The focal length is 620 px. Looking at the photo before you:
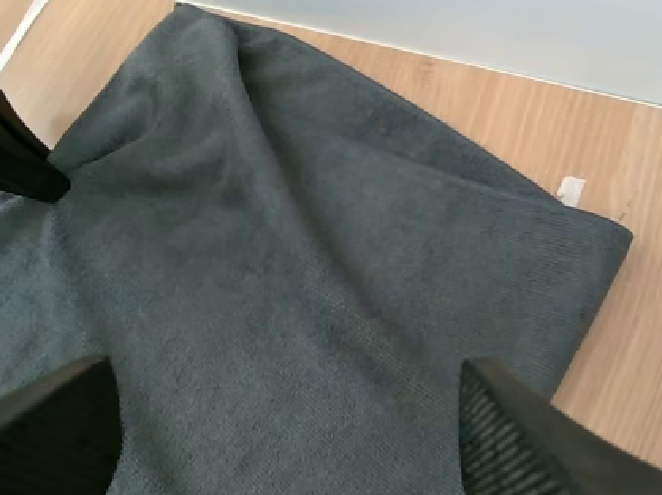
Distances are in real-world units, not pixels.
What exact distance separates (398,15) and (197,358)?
239 millimetres

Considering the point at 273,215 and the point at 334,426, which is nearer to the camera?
the point at 334,426

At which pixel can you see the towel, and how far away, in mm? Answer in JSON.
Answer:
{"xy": [308, 309], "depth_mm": 358}

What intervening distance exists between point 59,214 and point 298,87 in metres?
0.18

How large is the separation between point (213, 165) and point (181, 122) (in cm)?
4.6

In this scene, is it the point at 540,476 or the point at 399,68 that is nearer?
the point at 540,476

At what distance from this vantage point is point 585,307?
0.32 metres

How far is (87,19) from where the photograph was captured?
0.49 meters

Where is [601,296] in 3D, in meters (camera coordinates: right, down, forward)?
(0.141, 0.026, 0.317)

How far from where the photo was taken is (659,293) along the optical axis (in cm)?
30.9

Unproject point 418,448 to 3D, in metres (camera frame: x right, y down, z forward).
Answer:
(0.045, 0.102, 0.317)

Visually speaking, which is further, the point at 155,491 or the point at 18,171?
the point at 18,171

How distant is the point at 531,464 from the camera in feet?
0.26

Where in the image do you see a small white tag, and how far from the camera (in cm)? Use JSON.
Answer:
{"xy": [570, 190], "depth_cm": 34.0}

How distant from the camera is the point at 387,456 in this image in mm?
320

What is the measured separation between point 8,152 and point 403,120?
246 millimetres

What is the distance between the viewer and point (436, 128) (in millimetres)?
375

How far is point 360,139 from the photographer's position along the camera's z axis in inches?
15.23

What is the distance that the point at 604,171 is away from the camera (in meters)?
0.34
